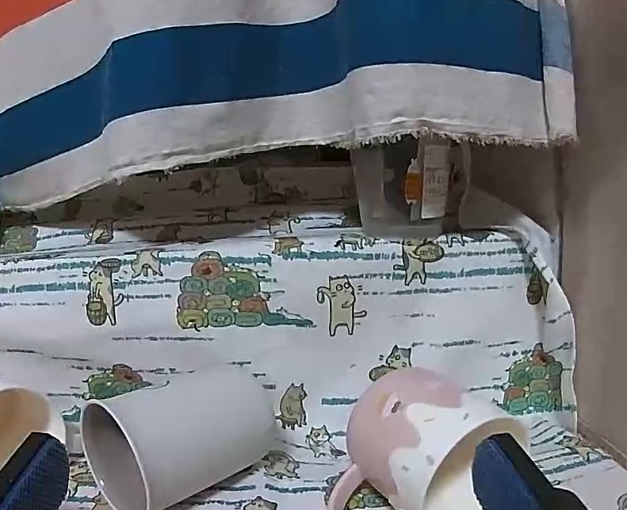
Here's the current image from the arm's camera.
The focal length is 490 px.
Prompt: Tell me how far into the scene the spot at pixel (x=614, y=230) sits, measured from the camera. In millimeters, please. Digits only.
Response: 338

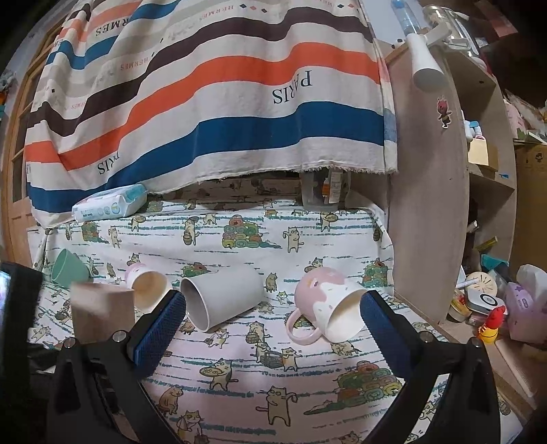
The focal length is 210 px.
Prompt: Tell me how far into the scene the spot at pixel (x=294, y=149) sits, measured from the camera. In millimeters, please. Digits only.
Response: 381

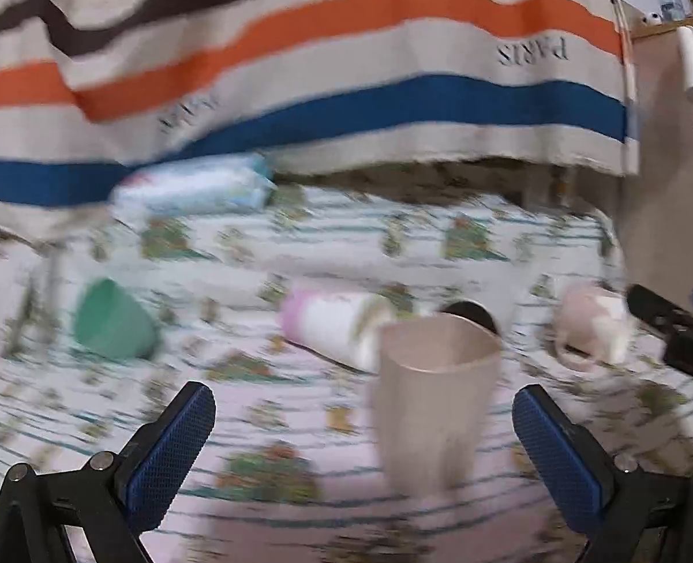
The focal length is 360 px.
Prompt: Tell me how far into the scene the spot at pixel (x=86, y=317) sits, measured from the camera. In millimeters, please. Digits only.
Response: 359

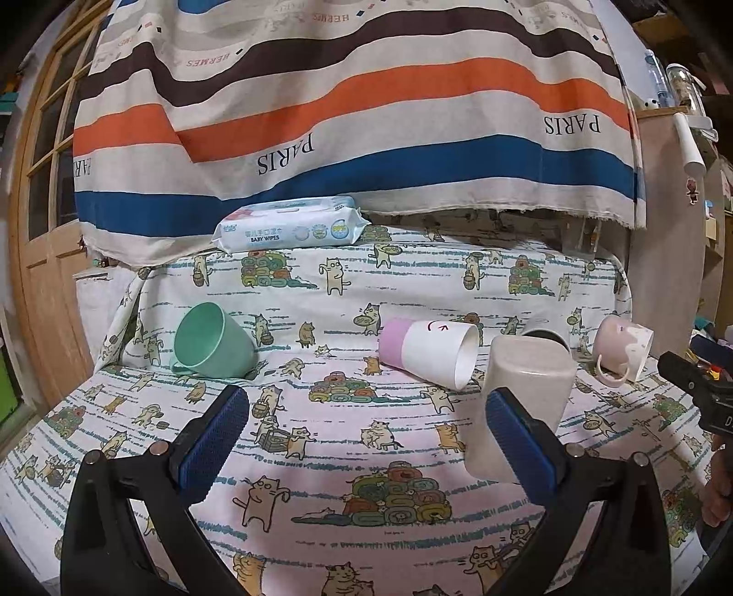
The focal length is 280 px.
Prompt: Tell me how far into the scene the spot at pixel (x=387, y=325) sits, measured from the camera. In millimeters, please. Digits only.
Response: 353

